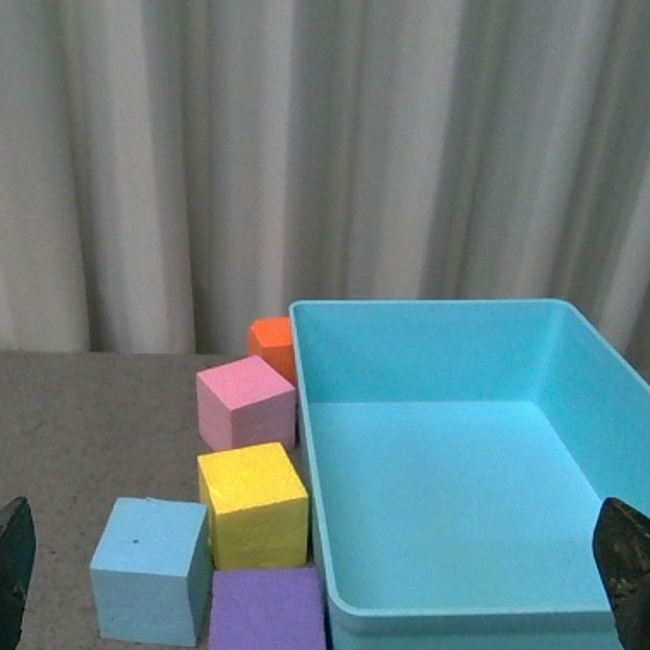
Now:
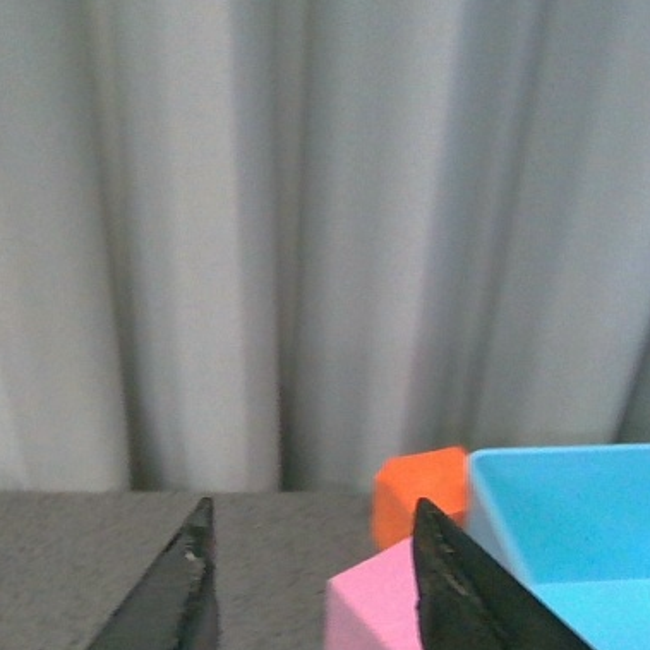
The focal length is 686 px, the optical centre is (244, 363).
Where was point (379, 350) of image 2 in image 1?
[261, 253]
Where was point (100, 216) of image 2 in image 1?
[66, 152]
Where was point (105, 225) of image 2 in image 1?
[70, 158]
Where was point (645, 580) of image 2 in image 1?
[424, 403]
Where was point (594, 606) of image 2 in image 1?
[383, 414]
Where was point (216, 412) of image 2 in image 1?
[147, 293]
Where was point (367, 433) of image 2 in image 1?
[257, 316]
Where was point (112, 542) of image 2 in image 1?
[71, 377]
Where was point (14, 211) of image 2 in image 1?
[9, 145]
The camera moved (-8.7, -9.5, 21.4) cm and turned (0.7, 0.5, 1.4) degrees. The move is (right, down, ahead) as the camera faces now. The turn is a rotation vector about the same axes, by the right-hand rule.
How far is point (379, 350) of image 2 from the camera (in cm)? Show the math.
Match in image 1: (261, 253)
Lens distortion: small
With the camera's turn undone = (261, 253) rotated by (-0.7, -0.5, -1.4) degrees = (252, 261)
Shift in x = 252 - 379 = -127 px
Pixels from centre = 252 - 244 = 8 px
Depth = (focal length * move right - pixels from centre * move ahead) / shift = (686 * (-8.7) - 8 * 21.4) / (-127) = (-5968.2 - 171.2) / (-127) = -6139.4 / (-127) = 48.3 cm
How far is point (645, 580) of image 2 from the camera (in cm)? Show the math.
Match in image 1: (424, 403)
Lens distortion: small
With the camera's turn undone = (424, 403) rotated by (-0.7, -0.5, -1.4) degrees = (419, 407)
Shift in x = 419 - 645 = -226 px
Pixels from centre = 419 - 244 = 175 px
Depth = (focal length * move right - pixels from centre * move ahead) / shift = (686 * (-8.7) - 175 * 21.4) / (-226) = (-5968.2 - 3745) / (-226) = -9713.2 / (-226) = 43.0 cm
